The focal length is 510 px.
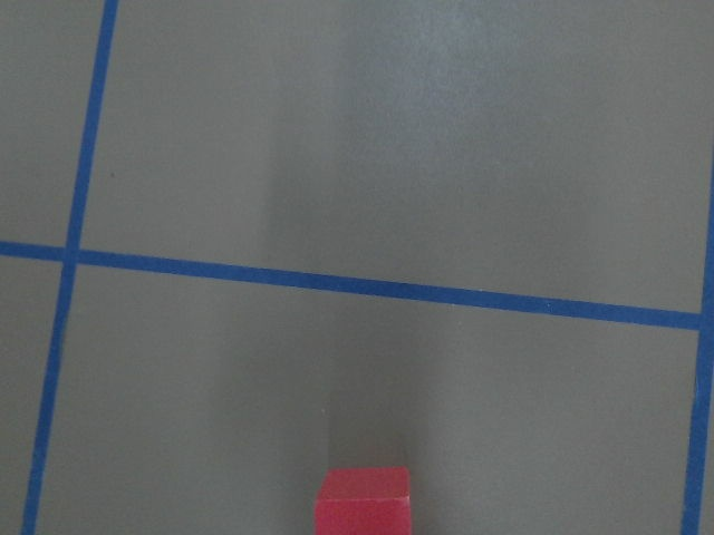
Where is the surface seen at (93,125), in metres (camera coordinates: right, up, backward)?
(-0.179, 0.095, -0.348)

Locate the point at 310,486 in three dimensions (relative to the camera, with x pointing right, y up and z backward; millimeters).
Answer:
(-29, -139, -322)

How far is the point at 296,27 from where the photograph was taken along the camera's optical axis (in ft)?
1.119

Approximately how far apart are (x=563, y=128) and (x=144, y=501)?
14.02 inches

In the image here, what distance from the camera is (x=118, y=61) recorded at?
350 millimetres

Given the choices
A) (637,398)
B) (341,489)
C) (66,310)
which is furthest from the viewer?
(66,310)

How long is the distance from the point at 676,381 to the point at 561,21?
0.233 metres

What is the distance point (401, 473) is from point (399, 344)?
76mm

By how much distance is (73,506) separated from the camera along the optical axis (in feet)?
1.095

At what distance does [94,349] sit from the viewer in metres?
0.339

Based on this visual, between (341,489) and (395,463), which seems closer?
(341,489)

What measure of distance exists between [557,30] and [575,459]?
0.267m

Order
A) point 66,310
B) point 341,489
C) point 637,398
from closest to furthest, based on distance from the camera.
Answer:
point 341,489
point 637,398
point 66,310

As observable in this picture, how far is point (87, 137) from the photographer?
1.143 feet

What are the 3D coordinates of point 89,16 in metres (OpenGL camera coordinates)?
(-0.185, 0.173, -0.355)

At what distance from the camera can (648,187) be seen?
0.315 m

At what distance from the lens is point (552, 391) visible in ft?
1.025

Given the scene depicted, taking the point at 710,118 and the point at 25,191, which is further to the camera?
the point at 25,191

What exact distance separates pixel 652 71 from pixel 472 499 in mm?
287

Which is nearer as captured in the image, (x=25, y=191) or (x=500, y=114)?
(x=500, y=114)

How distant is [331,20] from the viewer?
339 mm

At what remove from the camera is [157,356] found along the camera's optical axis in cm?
33.5

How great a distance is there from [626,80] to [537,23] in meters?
0.066
